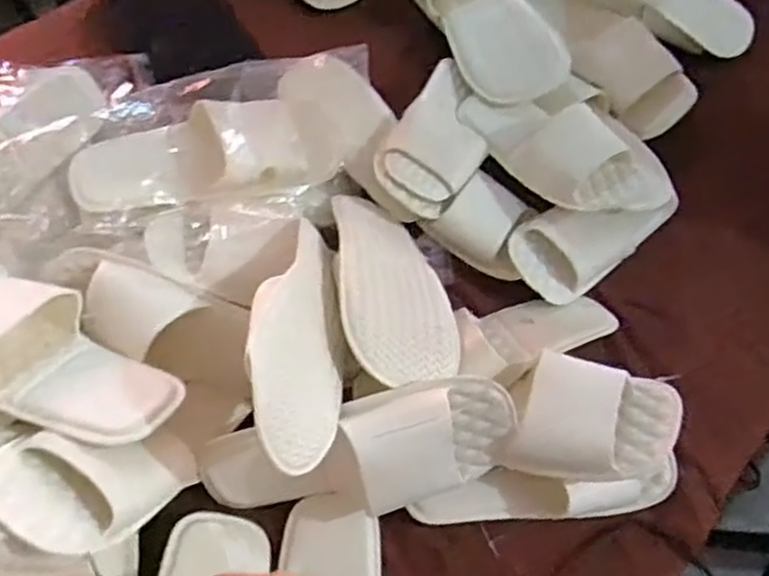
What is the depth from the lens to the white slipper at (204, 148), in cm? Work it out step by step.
Edges: (68, 171), (338, 143)
Real size across the view ≈ 27.3 cm
Apparent size = sqrt((338 - 68)^2 + (171 - 143)^2) = 271 px
Focal length ≈ 730 px
Distance = focal length * real size / apparent size = 730 * 27.3 / 271 = 73.5 cm
